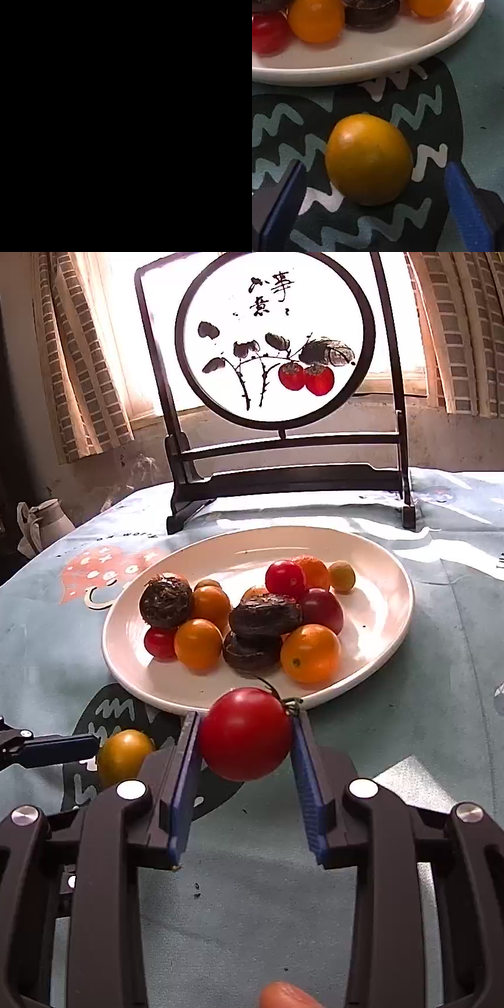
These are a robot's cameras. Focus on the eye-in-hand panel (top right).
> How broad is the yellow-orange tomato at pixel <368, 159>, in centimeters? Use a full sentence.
The yellow-orange tomato at pixel <368, 159> is approximately 3.9 centimeters in width.
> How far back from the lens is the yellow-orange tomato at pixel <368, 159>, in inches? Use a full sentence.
Seen from the camera, the yellow-orange tomato at pixel <368, 159> lies at a depth of 4.4 inches.
